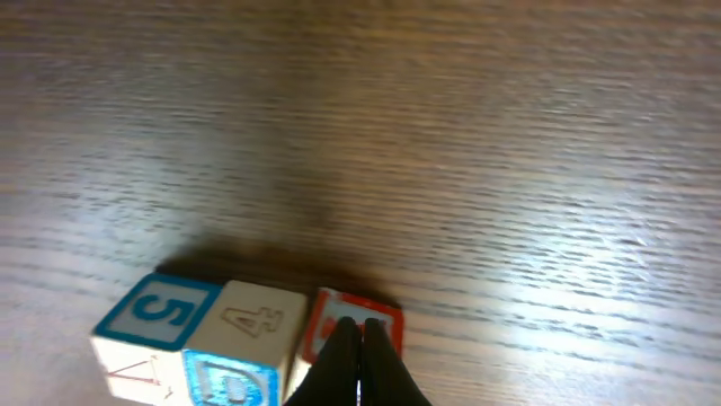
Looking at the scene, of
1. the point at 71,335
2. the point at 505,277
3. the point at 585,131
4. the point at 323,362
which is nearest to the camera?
the point at 323,362

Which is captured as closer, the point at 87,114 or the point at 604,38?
the point at 604,38

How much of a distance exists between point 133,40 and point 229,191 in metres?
0.047

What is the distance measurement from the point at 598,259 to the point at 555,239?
0.015 metres

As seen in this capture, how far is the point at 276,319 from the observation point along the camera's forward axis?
0.117 m

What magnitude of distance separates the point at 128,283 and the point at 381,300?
97 millimetres

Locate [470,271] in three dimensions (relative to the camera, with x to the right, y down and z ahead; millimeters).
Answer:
(35, 21, 114)

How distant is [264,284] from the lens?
12.9 cm

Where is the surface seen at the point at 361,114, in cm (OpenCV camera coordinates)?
(0.1, -2.3, 9.5)

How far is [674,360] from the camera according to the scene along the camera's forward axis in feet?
0.389

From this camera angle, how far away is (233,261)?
0.413 ft

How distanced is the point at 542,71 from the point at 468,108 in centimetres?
1.8

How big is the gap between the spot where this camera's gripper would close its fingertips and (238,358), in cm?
3.8

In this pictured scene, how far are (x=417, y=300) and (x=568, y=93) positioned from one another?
0.247 feet

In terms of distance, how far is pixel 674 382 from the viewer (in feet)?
0.405

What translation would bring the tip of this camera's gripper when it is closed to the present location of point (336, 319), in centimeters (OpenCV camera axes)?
(-0.6, 0.2, 2.0)

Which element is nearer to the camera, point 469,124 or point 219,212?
point 469,124

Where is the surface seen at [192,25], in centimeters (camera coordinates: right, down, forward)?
(-4.1, -4.4, 9.1)

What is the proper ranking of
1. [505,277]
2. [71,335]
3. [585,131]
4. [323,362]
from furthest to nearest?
1. [71,335]
2. [505,277]
3. [585,131]
4. [323,362]

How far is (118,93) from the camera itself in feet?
0.335

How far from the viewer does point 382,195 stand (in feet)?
0.347

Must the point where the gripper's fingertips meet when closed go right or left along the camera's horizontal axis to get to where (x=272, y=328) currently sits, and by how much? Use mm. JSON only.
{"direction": "left", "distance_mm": 26}

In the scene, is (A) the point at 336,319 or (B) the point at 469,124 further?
(A) the point at 336,319

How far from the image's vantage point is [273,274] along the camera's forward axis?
4.97 inches

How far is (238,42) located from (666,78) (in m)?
0.100

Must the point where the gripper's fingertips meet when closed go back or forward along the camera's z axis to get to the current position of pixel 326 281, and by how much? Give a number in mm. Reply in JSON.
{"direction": "forward", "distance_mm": 29}

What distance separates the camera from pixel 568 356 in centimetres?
12.5
